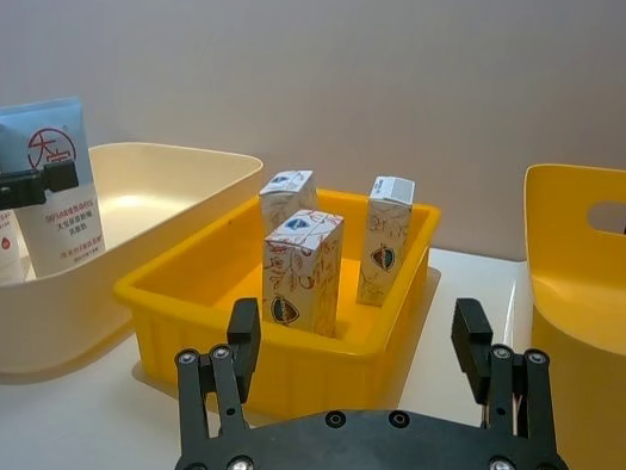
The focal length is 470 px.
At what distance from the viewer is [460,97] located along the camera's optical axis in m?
0.46

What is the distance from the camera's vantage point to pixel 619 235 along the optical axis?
0.42m

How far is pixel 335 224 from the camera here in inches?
12.64

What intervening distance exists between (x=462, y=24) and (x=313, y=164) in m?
0.22

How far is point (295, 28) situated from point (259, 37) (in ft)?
0.15

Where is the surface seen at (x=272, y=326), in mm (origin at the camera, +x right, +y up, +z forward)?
(-23, -51, 266)

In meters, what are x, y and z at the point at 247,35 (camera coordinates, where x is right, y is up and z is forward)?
(-0.073, 0.224, 0.520)

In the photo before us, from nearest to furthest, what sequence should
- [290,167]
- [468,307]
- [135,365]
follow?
[468,307]
[135,365]
[290,167]

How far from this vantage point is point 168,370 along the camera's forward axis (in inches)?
12.55

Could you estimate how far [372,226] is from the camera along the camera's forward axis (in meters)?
0.38

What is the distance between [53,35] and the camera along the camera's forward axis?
624 mm

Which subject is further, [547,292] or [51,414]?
[547,292]

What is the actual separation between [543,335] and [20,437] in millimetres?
297

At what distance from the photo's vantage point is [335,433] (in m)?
0.12

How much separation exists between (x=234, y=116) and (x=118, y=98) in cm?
17.7

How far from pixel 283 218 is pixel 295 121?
191 millimetres

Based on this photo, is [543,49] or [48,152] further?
[543,49]

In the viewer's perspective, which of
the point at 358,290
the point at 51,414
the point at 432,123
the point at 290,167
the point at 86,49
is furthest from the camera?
the point at 86,49

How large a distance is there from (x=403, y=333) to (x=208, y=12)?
41.2 cm

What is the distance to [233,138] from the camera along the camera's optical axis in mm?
580

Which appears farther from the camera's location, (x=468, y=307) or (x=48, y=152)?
(x=48, y=152)

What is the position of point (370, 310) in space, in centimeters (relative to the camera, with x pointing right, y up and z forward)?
(4.9, -6.5, 40.4)

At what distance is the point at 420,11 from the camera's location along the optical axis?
443mm
